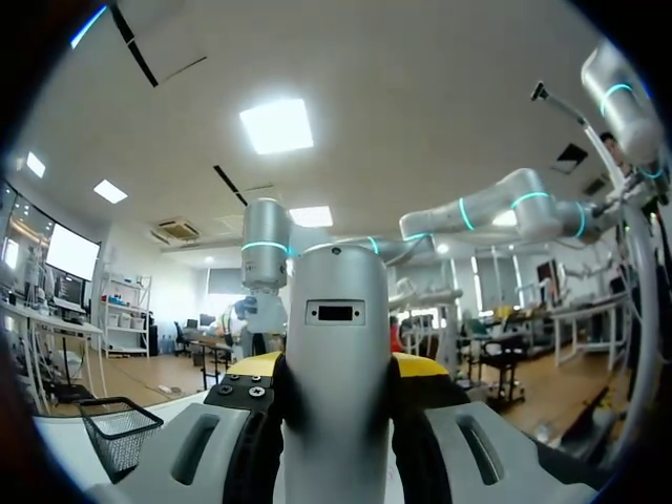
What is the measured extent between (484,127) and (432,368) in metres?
2.52

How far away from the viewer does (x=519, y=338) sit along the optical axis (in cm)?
150.4

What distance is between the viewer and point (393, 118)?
1.70m

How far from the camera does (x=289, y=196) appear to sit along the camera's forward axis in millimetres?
2898

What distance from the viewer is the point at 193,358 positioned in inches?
137.47

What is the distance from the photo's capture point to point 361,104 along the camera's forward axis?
5.157ft

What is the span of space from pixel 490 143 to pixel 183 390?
469.1 centimetres

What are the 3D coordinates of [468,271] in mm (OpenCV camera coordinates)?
(2934, 268, 4528)

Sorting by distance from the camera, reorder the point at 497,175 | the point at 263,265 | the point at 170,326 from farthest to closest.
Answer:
the point at 170,326, the point at 497,175, the point at 263,265

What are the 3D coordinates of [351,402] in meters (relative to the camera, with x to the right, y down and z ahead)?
(0.004, 0.059, 0.078)

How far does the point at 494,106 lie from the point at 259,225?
7.521ft

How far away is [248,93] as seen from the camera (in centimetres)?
133.9

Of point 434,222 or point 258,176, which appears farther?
point 258,176

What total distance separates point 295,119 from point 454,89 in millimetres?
1415

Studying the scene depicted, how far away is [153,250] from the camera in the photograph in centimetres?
380.9

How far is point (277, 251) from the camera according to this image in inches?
17.04

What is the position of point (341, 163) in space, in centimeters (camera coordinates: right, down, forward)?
(0.5, -107.7, 231.9)

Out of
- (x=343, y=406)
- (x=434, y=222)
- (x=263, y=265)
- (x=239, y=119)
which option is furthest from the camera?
(x=239, y=119)

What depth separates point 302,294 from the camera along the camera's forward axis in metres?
0.10

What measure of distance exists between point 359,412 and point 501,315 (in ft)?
15.60

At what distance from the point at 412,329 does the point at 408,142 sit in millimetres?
3657

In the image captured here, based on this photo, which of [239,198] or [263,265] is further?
[239,198]

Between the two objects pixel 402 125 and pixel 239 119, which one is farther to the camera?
pixel 402 125
